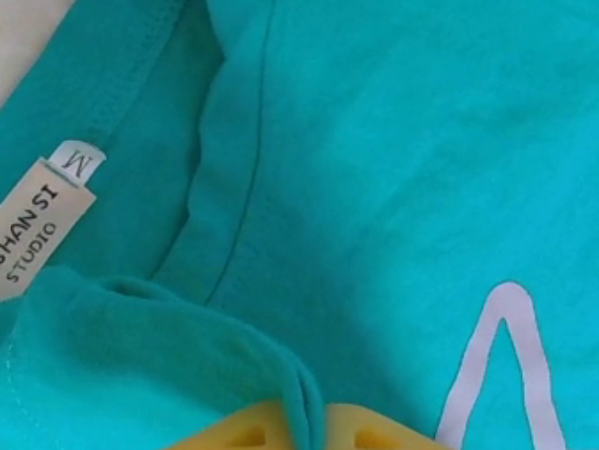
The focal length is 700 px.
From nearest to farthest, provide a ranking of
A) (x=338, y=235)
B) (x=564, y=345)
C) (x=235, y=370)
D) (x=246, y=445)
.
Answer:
(x=246, y=445) < (x=235, y=370) < (x=338, y=235) < (x=564, y=345)

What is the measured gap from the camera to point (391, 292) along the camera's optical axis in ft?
0.689

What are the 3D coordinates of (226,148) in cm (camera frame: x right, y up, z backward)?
(-1.9, 2.0, -18.0)

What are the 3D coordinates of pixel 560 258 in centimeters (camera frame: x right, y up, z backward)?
(8.9, -1.1, -23.8)

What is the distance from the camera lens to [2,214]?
0.526 ft

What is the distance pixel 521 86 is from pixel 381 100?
0.052m

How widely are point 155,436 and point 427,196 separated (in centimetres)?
11.9

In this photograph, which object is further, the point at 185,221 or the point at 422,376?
the point at 422,376

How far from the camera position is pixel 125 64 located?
6.55 inches

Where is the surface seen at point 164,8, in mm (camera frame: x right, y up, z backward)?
(-33, 53, -167)

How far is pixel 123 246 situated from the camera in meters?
0.173

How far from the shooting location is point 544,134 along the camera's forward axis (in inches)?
8.89

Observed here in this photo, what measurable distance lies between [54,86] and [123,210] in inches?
1.33

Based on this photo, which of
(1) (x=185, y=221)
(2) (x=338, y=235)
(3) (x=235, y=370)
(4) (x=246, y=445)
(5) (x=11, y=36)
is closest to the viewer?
(4) (x=246, y=445)

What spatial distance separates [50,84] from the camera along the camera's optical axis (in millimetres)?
160

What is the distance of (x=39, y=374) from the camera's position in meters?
0.126

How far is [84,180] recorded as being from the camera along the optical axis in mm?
167

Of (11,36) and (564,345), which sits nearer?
(11,36)

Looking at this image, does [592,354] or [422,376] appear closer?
[422,376]

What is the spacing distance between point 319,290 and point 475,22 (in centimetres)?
9.3

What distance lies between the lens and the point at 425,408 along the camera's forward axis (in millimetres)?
223

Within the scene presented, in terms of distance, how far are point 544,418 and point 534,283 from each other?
0.165 ft
